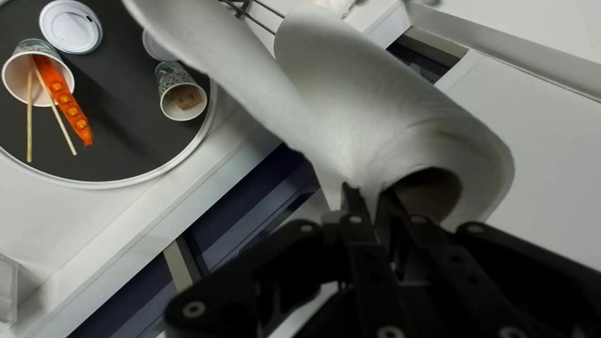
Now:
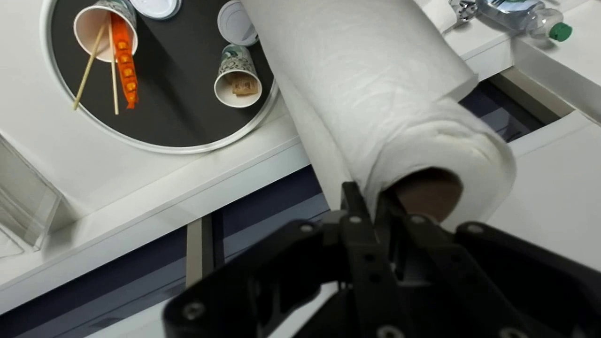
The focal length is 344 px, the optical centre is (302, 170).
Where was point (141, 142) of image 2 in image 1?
[92, 182]
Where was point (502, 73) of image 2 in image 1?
[405, 33]
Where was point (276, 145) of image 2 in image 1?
[229, 148]
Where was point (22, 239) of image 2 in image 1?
out of view
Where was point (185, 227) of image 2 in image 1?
[161, 254]
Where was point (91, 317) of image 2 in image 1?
out of view
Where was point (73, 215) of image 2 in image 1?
[35, 281]
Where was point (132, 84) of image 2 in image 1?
[82, 122]
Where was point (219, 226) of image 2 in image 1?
[193, 243]
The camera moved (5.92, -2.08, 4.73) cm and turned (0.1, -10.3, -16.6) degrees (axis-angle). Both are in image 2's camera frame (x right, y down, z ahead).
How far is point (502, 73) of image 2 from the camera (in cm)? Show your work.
In image 1: (405, 33)
Lens distortion: small
Without the rotation = (405, 33) rotated by (-0.1, 10.3, 16.6) degrees = (515, 70)
Shift in x = 515 − 502 = 13 px
Pixels from centre = 515 − 302 = 213 px
Depth = (focal length × move right − pixels from centre × move ahead) ÷ shift = (344 × 5.92 − 213 × 4.73) ÷ 13 = (2036.48 − 1007.49) ÷ 13 = 1028.99 ÷ 13 = 79.2 cm
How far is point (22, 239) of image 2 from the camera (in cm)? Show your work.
In image 1: out of view, so can't triangulate
Depth by eye ≈ 73.6 cm
